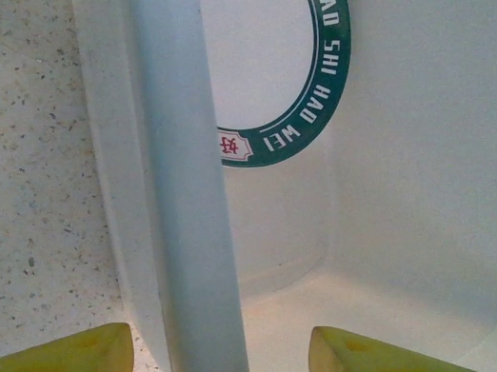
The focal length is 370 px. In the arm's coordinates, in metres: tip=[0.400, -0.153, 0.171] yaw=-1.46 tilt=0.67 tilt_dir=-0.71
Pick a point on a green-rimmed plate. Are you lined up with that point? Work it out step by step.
Green-rimmed plate: at (315, 87)
Spot straight below the gripper: (95, 257)
Gap right in the image ≈ 0.148 m
Gap up in the image ≈ 0.116 m
Image right, in the arm's axes = (cos(yaw), sin(yaw)) = (cos(-1.46), sin(-1.46)) = (0.111, -0.994)
Image up, in the arm's axes = (-sin(yaw), cos(yaw)) = (0.994, 0.111)
Move = gap right × image right + gap up × image up = 0.148 × (0.111, -0.994) + 0.116 × (0.994, 0.111) = (0.132, -0.134) m
Goal = tip + move = (0.400, -0.153) + (0.132, -0.134) = (0.532, -0.287) m
Length of the move = √(0.132² + (-0.134)²) = 0.188 m
Lined up (within 0.02 m)? 0.188 ≥ 0.02, so no
